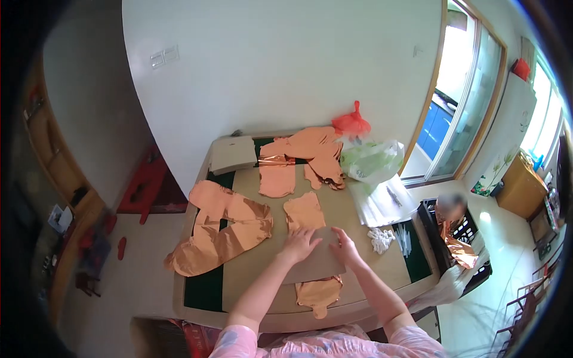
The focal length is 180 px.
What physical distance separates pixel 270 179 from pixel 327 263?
0.42m

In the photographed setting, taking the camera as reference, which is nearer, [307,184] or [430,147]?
[307,184]

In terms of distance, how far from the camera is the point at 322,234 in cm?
54.5

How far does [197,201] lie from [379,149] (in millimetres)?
768

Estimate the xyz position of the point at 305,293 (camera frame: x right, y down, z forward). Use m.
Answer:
(0.041, 0.334, 0.452)

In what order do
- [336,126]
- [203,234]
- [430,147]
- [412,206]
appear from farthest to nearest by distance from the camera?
[430,147]
[336,126]
[412,206]
[203,234]

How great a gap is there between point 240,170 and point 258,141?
0.792 ft

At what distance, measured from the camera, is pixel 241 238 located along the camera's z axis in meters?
0.56

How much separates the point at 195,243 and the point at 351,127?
936mm

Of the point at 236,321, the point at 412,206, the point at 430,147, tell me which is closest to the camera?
the point at 236,321

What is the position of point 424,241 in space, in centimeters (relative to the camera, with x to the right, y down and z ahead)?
(51.6, 24.8, 53.9)

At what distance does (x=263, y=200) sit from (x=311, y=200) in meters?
0.18

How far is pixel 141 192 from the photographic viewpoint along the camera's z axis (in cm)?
174.0

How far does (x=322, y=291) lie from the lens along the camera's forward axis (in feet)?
1.49

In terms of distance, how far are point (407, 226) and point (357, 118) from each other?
0.67 m

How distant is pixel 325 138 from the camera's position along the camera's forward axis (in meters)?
0.96

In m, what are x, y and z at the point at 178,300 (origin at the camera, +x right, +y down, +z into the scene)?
(-0.361, 0.393, 0.406)

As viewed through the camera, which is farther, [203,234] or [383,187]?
[383,187]

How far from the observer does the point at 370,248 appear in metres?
0.54

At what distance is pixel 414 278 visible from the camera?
1.450ft

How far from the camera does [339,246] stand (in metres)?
0.51

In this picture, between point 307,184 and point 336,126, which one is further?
point 336,126

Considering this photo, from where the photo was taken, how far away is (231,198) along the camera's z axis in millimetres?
693
